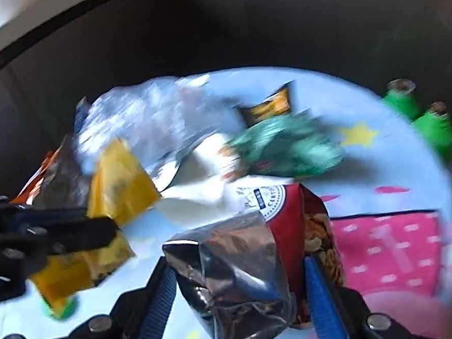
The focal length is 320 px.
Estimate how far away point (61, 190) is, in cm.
29.1
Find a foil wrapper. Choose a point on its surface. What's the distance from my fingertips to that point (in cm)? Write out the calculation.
Where the fingertips would meet: at (243, 269), depth ≈ 12.9 cm
Foil wrapper: at (227, 263), depth ≈ 11.1 cm
Ahead = object depth - fingertip depth = 11.1 - 12.9 = -1.8 cm
Right of the fingertips ≈ -0.6 cm
Down from the fingertips ≈ -0.7 cm
Distance = √(ahead² + right² + down²) = √((-1.8)² + (-0.6)² + (-0.7)²) = 2.0 cm
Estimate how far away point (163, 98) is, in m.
0.384
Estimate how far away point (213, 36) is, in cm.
108.4
